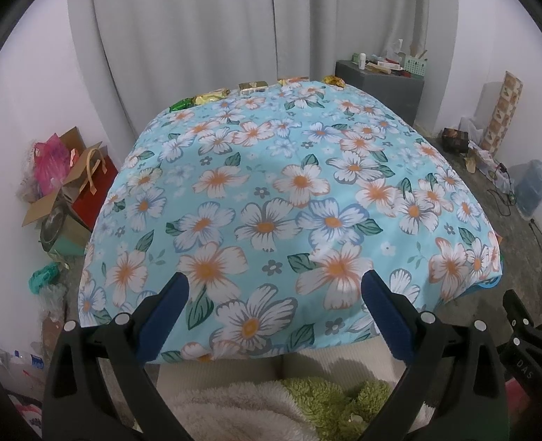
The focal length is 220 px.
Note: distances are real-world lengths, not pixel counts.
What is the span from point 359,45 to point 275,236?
150.2cm

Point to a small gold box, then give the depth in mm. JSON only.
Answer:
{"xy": [252, 87], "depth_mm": 466}

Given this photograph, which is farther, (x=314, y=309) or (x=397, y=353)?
(x=314, y=309)

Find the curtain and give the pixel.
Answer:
[190,37]

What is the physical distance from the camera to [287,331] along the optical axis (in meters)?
0.154

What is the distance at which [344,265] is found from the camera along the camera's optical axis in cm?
18.2

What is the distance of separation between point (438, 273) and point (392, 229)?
7.0 centimetres

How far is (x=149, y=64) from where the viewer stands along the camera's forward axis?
75.8cm

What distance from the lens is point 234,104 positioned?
1.381ft

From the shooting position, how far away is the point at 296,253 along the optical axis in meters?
0.196

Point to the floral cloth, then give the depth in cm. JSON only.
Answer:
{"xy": [275, 188], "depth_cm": 25.0}

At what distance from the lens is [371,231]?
0.660ft

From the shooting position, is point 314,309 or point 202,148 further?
point 202,148

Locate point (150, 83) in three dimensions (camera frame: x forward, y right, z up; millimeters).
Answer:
(840, -640, 717)

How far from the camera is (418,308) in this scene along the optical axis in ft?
0.518

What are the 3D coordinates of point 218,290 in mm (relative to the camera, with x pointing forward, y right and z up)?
(179, -46, -62)

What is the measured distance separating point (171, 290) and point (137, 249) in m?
0.163

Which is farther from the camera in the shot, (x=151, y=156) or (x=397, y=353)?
(x=151, y=156)

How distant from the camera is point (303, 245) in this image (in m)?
0.201

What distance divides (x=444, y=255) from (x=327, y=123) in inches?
10.93
